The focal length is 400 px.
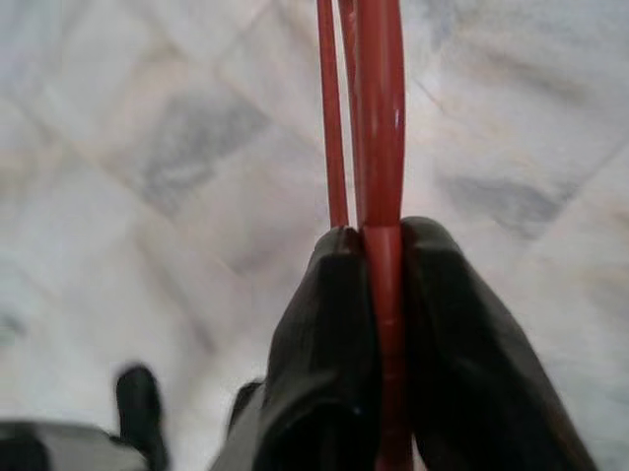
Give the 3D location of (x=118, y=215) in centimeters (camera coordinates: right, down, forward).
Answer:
(-33.5, -3.5, 68.3)

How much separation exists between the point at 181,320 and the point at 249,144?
0.316m

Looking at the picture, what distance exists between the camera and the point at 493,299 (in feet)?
0.210

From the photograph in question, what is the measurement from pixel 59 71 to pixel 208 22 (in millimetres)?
333

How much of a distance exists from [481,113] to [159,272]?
1.991 ft

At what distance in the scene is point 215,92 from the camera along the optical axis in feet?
2.263

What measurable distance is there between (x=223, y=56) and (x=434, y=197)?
1.442ft

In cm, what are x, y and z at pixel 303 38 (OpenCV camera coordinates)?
(-2.0, -34.3, 69.1)

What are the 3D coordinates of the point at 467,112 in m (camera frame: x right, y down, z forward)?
(0.260, -0.208, 0.673)

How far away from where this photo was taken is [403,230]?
81 millimetres

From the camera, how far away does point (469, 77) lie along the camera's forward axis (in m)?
0.678

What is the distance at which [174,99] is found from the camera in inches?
27.41

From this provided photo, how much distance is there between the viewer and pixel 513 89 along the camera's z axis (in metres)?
0.678

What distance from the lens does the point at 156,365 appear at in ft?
2.167

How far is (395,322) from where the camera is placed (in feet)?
0.232

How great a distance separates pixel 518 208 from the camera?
0.663m

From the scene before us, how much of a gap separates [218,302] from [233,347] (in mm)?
78

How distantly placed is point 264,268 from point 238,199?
124 mm
